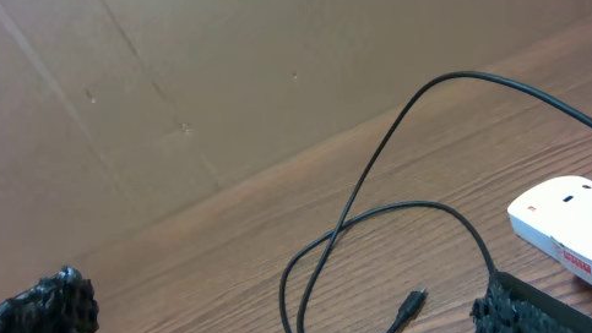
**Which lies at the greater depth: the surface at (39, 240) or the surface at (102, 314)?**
the surface at (39, 240)

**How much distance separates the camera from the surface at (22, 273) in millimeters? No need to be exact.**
718 millimeters

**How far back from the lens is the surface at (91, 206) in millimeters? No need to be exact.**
672 millimeters

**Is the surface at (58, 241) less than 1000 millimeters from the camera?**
yes

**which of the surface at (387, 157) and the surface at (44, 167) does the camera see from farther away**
the surface at (44, 167)

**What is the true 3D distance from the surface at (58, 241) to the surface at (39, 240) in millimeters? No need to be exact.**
31 millimeters

